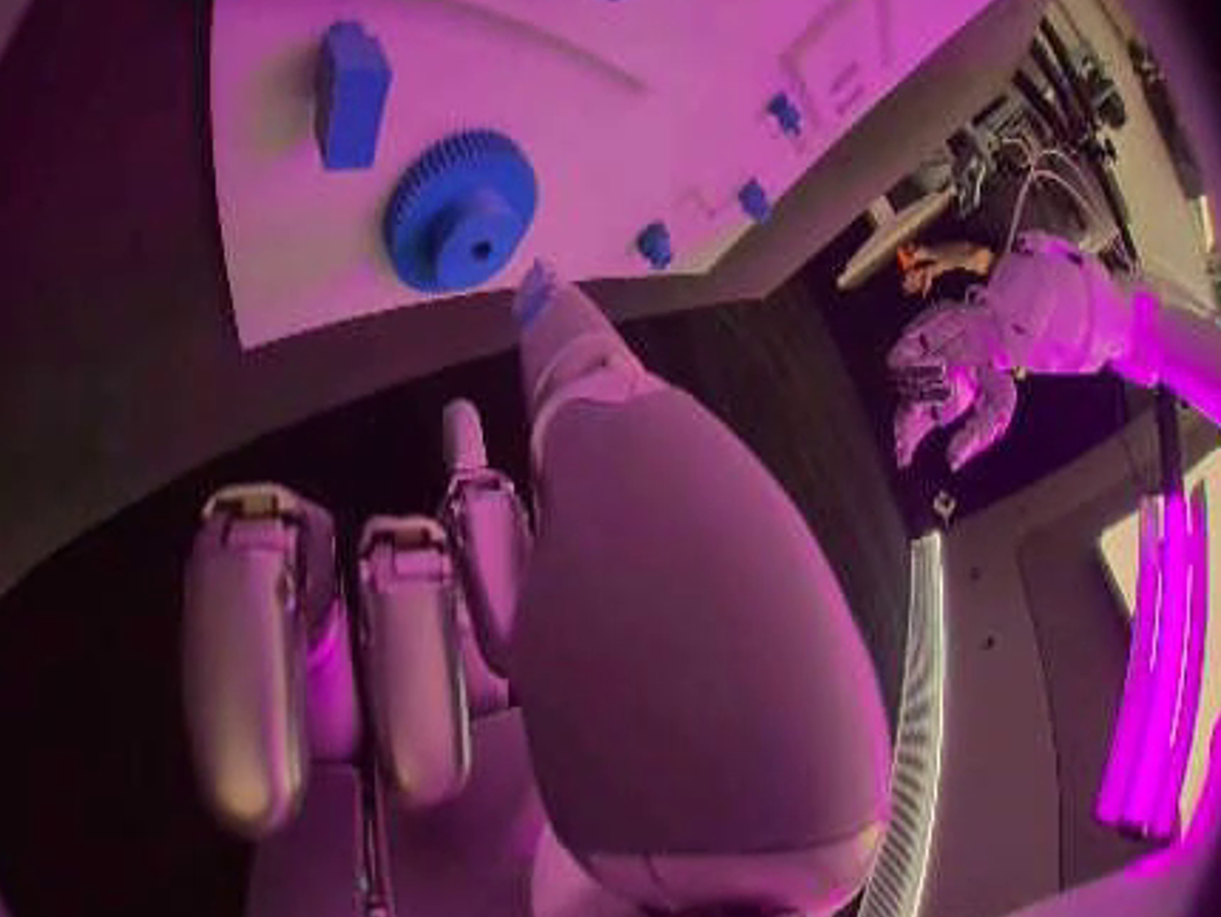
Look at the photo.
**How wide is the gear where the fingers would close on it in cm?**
5.7 centimetres

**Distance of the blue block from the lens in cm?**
5.6 centimetres

